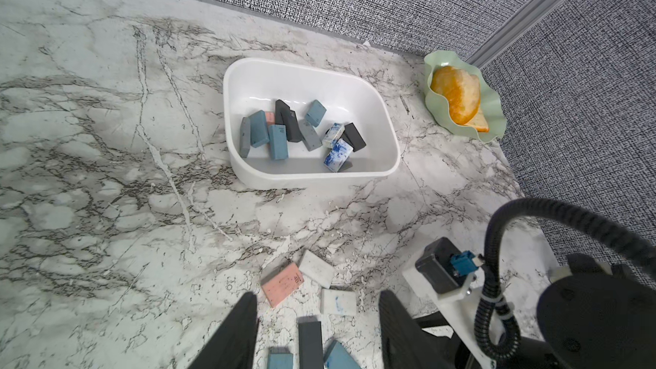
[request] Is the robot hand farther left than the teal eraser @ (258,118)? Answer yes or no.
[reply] no
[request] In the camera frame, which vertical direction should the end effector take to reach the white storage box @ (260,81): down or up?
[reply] up
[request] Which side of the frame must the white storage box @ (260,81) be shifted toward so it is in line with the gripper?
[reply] right
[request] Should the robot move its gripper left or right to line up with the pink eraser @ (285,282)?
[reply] left
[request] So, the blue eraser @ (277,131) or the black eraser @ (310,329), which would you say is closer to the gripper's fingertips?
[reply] the black eraser
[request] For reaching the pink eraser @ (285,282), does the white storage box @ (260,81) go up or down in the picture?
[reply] down
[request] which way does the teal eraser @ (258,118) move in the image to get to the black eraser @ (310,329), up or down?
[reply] down
